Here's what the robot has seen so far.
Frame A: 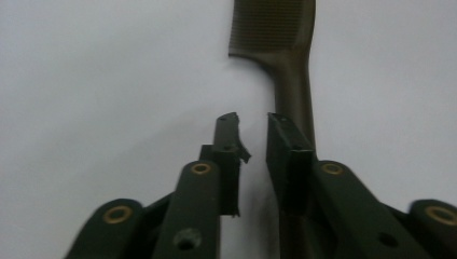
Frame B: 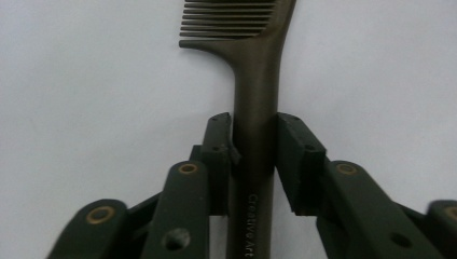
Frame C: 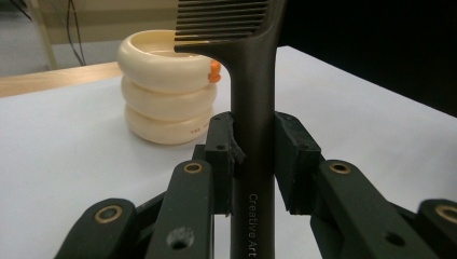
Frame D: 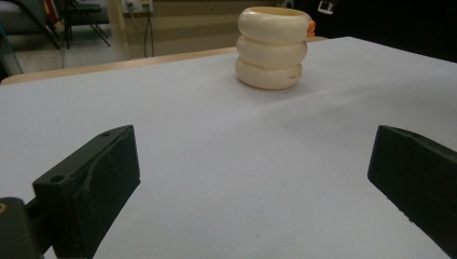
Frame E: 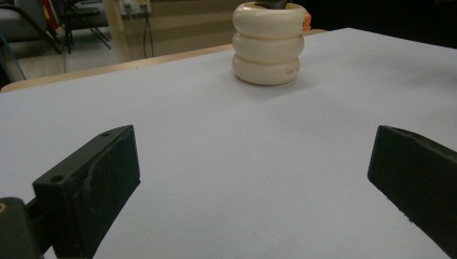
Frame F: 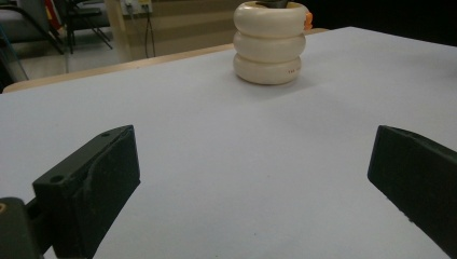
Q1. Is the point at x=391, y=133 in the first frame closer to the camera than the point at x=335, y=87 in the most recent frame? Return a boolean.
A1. true

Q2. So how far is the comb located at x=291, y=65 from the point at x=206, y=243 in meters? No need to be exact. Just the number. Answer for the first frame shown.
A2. 0.12

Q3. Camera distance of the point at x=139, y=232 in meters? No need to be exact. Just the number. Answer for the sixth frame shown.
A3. 0.15

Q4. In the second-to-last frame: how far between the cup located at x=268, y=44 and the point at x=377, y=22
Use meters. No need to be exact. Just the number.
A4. 0.73

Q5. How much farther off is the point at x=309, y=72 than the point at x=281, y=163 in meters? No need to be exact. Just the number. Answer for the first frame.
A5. 0.06

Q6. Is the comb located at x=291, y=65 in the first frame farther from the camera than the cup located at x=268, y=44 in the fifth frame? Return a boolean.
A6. false

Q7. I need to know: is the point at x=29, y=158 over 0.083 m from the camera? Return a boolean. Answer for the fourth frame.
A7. true

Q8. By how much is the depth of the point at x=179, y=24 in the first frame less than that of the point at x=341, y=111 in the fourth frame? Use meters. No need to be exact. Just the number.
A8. 0.15

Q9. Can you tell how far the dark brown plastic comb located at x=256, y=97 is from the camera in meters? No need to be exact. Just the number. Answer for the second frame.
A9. 0.09

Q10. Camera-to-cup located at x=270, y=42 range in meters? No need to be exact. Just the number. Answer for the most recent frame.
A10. 0.30

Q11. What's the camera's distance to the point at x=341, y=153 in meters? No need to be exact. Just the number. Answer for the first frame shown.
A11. 0.14

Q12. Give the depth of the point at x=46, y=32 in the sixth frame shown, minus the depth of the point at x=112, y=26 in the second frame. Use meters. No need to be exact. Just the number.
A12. 2.55

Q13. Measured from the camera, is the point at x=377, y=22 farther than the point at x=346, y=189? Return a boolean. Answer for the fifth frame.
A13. true

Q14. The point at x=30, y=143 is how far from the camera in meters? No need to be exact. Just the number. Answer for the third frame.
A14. 0.23

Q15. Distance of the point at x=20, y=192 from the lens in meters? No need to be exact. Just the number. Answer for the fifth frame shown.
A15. 0.18

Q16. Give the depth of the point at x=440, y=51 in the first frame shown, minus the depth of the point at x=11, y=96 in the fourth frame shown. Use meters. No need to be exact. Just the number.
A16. -0.13

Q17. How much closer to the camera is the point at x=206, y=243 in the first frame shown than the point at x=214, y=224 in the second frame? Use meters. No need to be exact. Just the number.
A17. 0.05

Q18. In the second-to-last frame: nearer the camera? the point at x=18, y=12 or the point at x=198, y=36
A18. point at x=198, y=36

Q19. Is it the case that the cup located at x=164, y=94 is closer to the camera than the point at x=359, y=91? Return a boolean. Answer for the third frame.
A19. true

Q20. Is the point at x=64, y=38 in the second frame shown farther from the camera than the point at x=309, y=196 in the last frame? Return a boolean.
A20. false

